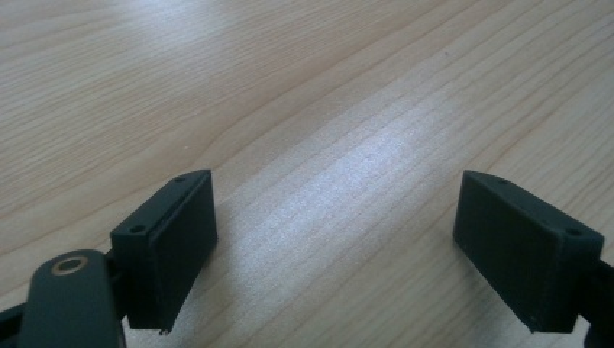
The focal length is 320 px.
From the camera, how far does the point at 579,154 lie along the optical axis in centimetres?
12.0

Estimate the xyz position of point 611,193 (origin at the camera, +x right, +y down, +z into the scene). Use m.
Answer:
(0.109, 0.007, 0.112)

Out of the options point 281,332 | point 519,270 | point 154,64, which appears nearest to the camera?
point 519,270

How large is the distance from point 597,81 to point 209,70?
16.9cm

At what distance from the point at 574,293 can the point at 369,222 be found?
55 millimetres

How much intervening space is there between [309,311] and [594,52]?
6.75 inches

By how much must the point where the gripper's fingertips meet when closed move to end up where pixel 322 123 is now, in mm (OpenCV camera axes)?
(-4, -27, 11)

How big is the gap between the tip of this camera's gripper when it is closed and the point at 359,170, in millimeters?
13

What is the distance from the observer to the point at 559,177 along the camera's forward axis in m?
0.12

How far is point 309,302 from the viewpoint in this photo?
95 mm

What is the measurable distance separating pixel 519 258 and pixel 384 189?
1.94 inches

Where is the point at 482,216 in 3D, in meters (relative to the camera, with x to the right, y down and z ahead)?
(0.045, 0.011, 0.079)

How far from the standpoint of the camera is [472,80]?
5.34 inches

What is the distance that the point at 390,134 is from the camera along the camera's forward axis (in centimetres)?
12.2

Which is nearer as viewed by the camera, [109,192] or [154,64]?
[109,192]

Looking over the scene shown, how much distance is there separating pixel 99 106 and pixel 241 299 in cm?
9.7

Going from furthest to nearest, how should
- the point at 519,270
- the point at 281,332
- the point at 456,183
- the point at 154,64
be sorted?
the point at 154,64 > the point at 456,183 > the point at 281,332 > the point at 519,270

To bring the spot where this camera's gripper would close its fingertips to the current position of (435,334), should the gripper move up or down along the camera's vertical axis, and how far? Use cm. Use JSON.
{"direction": "down", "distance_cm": 3.9}

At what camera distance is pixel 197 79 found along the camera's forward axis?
0.13m

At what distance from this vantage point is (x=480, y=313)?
94mm

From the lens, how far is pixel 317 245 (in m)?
0.10

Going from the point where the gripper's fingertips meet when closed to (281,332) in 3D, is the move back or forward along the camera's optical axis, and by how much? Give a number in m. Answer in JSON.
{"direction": "back", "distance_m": 0.022}

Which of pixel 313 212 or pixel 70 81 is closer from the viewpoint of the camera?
pixel 313 212

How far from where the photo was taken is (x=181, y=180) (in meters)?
0.08

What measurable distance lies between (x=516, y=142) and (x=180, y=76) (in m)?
0.14

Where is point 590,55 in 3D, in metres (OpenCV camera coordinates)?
(0.130, -0.054, 0.144)

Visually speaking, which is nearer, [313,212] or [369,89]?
[313,212]
